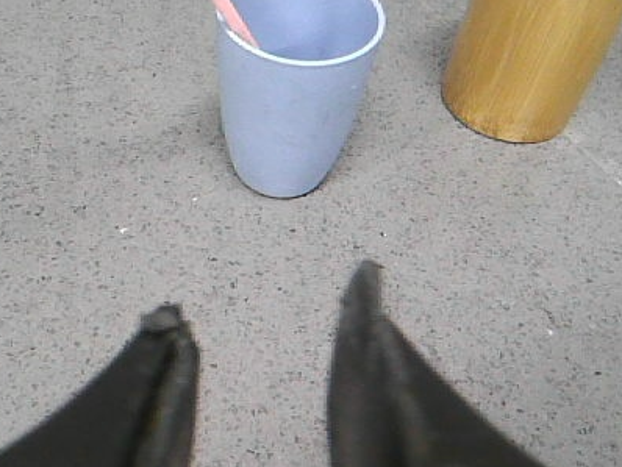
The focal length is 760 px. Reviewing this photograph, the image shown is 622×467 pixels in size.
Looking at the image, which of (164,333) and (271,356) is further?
(271,356)

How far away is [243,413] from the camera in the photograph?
340 millimetres

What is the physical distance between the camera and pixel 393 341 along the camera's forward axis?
0.108 m

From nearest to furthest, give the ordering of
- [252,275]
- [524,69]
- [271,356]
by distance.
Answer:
[271,356], [252,275], [524,69]

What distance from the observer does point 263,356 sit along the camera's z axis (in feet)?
1.174

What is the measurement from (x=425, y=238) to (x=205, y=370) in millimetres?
139

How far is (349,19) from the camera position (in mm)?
377

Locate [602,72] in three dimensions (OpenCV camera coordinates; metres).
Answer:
(0.195, -0.108, 0.521)

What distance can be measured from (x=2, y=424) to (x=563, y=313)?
26.8 cm

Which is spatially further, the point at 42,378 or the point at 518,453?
the point at 42,378

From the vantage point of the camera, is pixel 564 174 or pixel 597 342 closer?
pixel 597 342

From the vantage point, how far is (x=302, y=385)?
0.351m

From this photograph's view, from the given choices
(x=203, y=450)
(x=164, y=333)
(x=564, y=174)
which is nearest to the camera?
(x=164, y=333)

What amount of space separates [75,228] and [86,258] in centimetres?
2.0

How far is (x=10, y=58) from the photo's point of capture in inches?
18.20

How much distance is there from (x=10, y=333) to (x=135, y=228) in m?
0.080

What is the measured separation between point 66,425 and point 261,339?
28.1 cm

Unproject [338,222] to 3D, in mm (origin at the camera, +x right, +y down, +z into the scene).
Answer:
(15, -6, 412)

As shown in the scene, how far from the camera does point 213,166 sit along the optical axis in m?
0.426

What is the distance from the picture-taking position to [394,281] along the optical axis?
0.393 m

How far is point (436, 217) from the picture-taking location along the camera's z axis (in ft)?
1.385

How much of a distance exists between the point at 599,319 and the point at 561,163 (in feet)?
0.353

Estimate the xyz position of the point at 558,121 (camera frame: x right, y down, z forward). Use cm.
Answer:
(14.6, -6.7, 45.9)
